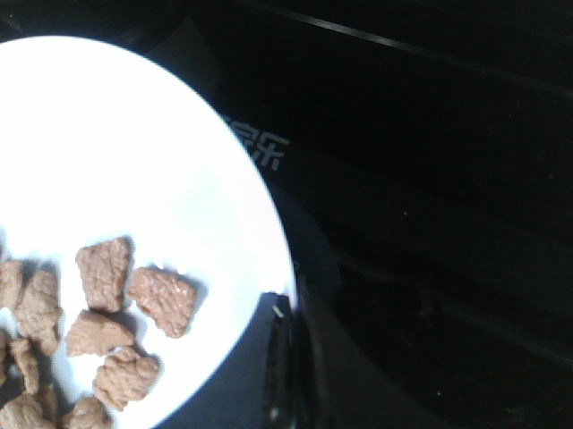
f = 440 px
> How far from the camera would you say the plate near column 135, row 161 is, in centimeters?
around 14.1 cm
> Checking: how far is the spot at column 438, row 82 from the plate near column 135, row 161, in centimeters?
around 12.6 cm
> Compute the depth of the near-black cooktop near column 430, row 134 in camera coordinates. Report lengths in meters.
around 0.182 m
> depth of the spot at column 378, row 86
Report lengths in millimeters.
around 190 mm
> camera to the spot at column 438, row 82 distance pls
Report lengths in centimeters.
around 18.5 cm
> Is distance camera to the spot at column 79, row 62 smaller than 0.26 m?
yes
